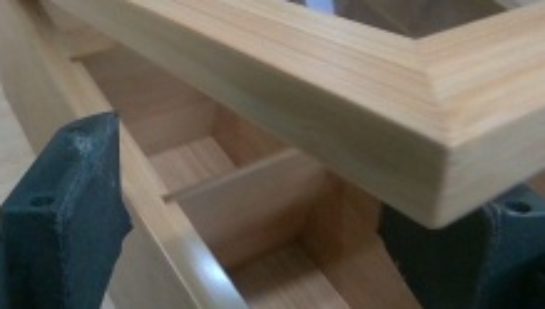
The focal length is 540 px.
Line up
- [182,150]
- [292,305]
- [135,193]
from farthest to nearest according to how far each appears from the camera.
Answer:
1. [182,150]
2. [292,305]
3. [135,193]

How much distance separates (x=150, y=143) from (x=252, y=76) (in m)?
0.167

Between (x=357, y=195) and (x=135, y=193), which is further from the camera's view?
(x=357, y=195)

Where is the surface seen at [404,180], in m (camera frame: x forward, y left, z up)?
(0.071, -0.016, -0.003)

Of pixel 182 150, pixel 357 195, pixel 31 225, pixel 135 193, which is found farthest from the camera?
pixel 182 150

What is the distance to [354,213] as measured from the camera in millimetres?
200

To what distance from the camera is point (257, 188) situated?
7.08 inches

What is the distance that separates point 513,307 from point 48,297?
0.065m

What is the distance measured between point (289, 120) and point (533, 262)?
0.038 metres

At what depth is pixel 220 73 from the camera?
3.61 inches

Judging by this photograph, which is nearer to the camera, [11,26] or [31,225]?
[31,225]

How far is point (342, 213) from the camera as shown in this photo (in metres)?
0.206

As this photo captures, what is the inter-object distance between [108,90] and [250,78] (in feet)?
0.451

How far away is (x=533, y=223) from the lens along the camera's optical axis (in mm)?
76

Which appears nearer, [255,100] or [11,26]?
[255,100]

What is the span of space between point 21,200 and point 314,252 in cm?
17.0

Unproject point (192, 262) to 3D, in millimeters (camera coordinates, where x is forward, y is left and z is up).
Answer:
(140, 21, -28)

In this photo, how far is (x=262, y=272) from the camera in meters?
0.224

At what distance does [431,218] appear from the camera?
69 millimetres

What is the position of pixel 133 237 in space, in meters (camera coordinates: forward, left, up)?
(0.158, 0.042, -0.025)

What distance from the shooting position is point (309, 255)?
234 mm

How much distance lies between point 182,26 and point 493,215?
0.191 ft

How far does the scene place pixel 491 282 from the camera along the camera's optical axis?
0.079 meters
